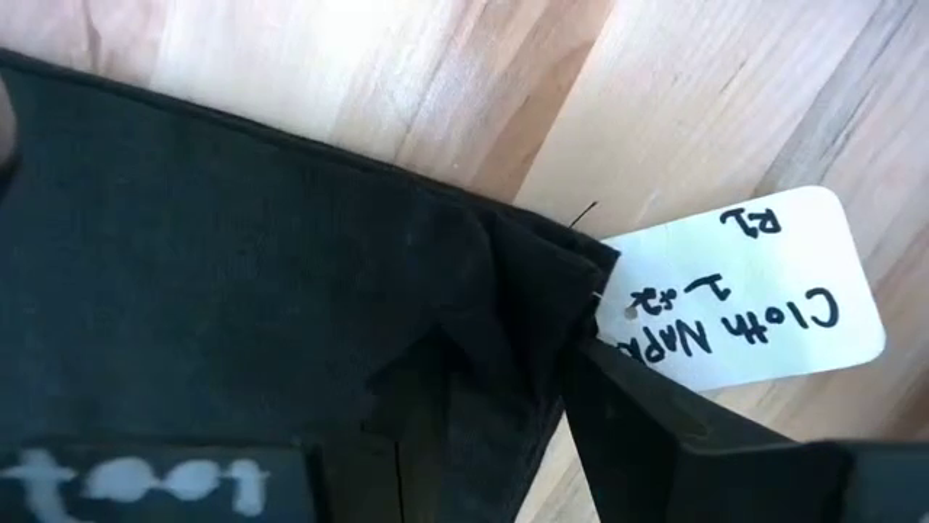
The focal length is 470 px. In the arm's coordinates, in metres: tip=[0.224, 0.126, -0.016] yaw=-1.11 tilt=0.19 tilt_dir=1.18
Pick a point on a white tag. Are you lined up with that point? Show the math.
White tag: pixel (736, 304)
Going straight down, the gripper lands at: (511, 347)
Error right in the image ≈ 0.047 m
Error up in the image ≈ 0.014 m
Image right, in the arm's axes = (cos(yaw), sin(yaw)) = (cos(-1.11), sin(-1.11)) = (0.445, -0.896)
Image up, in the arm's axes = (-sin(yaw), cos(yaw)) = (0.896, 0.445)
Move = error right × image right + error up × image up = 0.047 × (0.445, -0.896) + 0.014 × (0.896, 0.445) = (0.033, -0.036) m
Goal = tip + move = (0.224, 0.126) + (0.033, -0.036) = (0.257, 0.090) m
Distance to move = √(0.033² + (-0.036)²) = 0.049 m
Lined up (within 0.02 m)? 0.049 ≥ 0.02, so no
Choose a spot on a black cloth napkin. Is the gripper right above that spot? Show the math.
Black cloth napkin: pixel (237, 263)
Going straight down, the gripper lands at: (511, 347)
Error right in the image ≈ -0.063 m
Error up in the image ≈ 0.020 m
Image right, in the arm's axes = (cos(yaw), sin(yaw)) = (cos(-1.11), sin(-1.11)) = (0.445, -0.896)
Image up, in the arm's axes = (-sin(yaw), cos(yaw)) = (0.896, 0.445)
Move = error right × image right + error up × image up = -0.063 × (0.445, -0.896) + 0.020 × (0.896, 0.445) = (-0.010, 0.065) m
Goal = tip + move = (0.224, 0.126) + (-0.010, 0.065) = (0.214, 0.191) m
Distance to move = √((-0.010)² + 0.065²) = 0.066 m
Lined up (within 0.02 m)? 0.066 ≥ 0.02, so no
